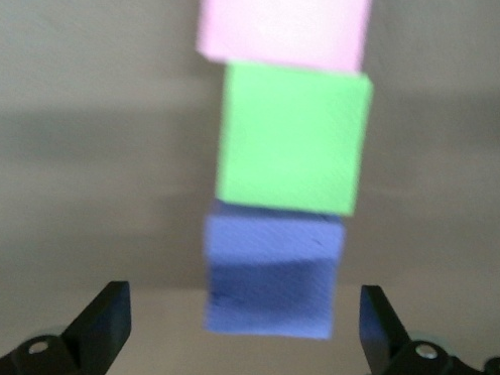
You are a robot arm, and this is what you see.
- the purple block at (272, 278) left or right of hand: Right.
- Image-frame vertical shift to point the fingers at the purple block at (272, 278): Up.
